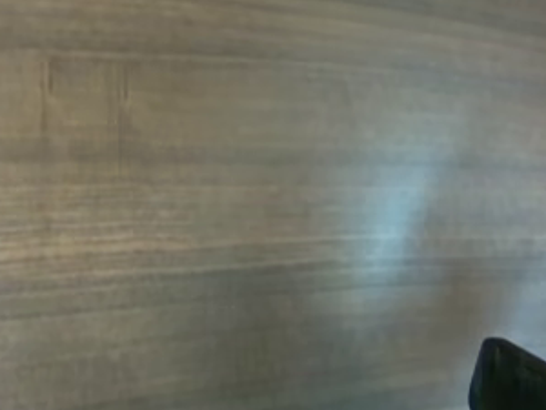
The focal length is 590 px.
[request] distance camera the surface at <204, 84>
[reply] approx. 29.9 cm
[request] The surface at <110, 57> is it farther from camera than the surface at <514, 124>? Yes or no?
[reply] no
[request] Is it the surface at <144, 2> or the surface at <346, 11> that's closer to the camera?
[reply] the surface at <144, 2>
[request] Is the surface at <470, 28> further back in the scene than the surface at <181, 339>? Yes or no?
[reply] yes
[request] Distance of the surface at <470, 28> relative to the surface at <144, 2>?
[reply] approx. 22.9 cm
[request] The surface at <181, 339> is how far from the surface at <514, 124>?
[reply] approx. 26.8 cm
